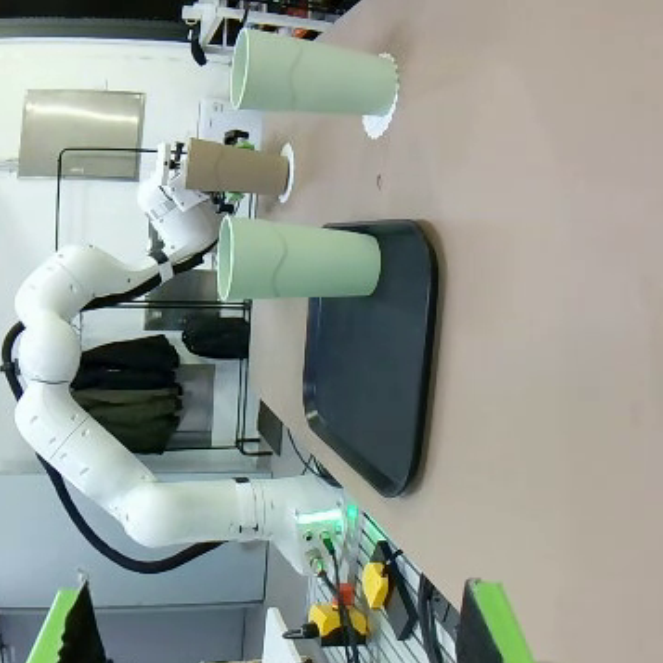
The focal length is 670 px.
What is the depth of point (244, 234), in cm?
62.7
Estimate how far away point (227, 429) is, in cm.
480.7
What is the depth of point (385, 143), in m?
0.65
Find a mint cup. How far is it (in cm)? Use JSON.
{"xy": [268, 260], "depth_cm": 63.4}
